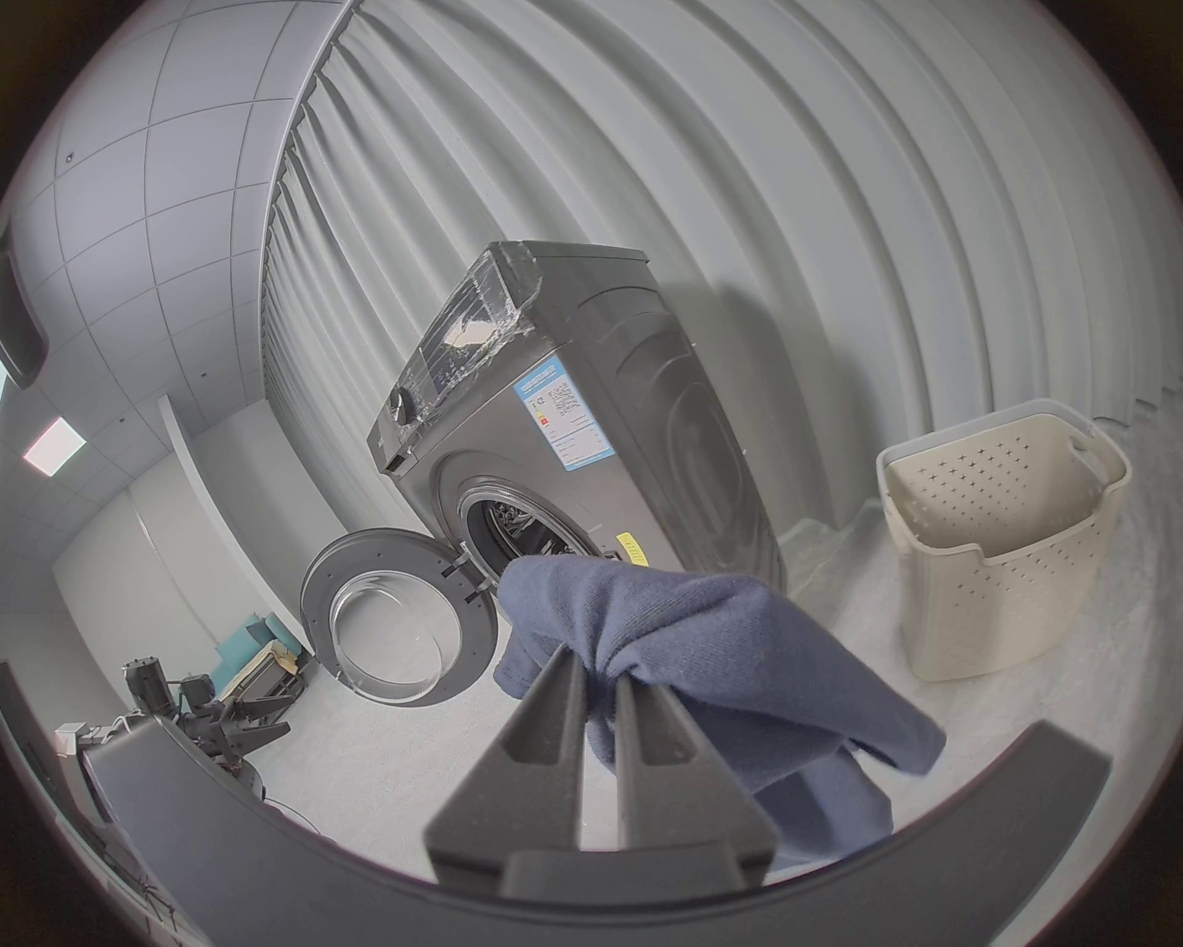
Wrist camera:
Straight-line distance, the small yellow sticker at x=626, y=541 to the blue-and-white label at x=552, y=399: 18.0 centimetres.
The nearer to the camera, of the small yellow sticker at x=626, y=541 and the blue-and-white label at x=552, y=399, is the blue-and-white label.
